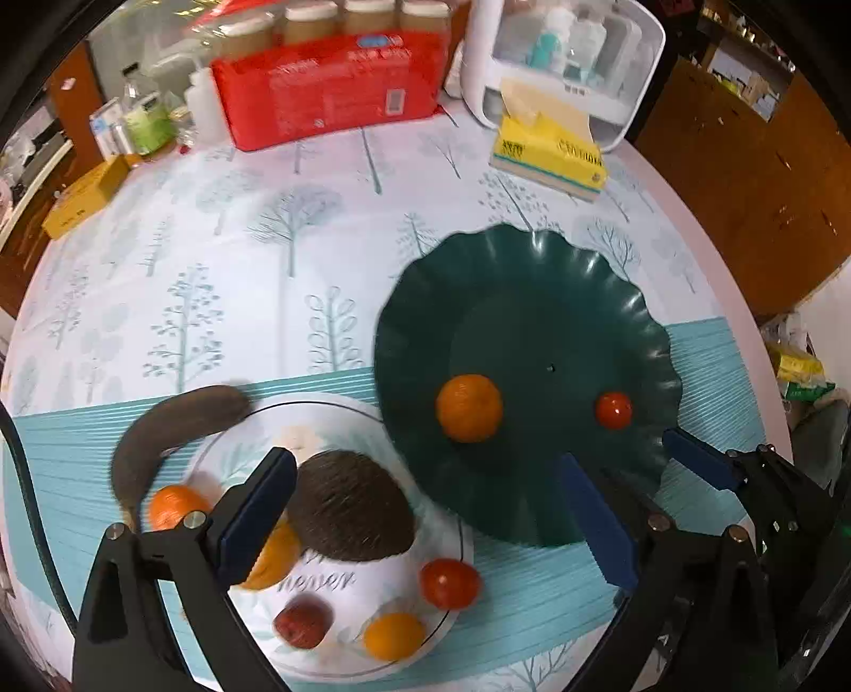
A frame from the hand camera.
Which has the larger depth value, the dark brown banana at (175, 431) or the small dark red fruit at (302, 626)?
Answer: The dark brown banana is deeper.
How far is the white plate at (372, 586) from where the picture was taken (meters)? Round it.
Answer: I'd estimate 0.16 meters.
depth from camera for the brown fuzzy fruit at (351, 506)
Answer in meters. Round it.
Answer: It's 0.14 meters away.
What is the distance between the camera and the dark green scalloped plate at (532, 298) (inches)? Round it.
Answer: That's 10 inches.
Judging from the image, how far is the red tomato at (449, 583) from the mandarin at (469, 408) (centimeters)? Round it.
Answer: 10 centimeters
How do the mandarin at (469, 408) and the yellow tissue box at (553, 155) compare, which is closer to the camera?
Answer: The mandarin is closer.
